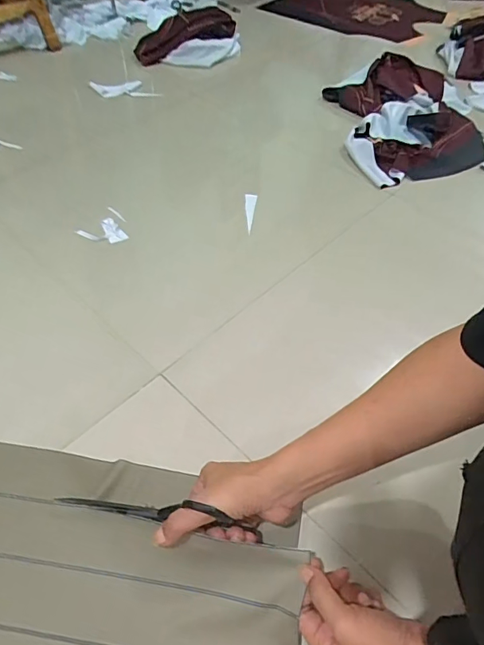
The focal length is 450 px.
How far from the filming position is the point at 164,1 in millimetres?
1296

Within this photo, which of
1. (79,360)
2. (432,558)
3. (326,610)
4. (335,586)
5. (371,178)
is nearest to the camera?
(326,610)

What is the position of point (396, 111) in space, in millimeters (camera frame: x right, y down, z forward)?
(354, -484, 1019)

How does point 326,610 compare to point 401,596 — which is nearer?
point 326,610

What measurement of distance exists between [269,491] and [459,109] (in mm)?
1089

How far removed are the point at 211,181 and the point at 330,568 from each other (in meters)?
1.29

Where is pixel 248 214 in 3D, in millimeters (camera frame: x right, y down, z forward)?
(12, -209, 866)

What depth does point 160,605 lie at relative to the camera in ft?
1.54

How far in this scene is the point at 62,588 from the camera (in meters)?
0.48

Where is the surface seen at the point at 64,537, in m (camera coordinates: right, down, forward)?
(-0.197, 0.239, 0.508)

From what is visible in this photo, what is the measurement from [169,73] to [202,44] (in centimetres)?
12.5

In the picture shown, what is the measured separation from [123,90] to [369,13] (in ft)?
2.98

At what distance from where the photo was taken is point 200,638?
0.45 meters

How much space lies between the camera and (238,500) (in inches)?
17.32

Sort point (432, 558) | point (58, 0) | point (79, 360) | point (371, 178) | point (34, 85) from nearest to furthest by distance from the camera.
point (432, 558)
point (79, 360)
point (371, 178)
point (34, 85)
point (58, 0)

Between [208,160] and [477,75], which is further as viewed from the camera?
[208,160]

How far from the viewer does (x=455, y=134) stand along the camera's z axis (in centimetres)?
103.1

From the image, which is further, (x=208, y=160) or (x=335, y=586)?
(x=208, y=160)

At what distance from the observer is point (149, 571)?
485 mm

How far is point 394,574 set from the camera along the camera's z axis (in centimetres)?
48.9

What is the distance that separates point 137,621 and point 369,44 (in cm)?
159.3

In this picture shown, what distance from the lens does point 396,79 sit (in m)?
1.11

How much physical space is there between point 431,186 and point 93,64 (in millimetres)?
953
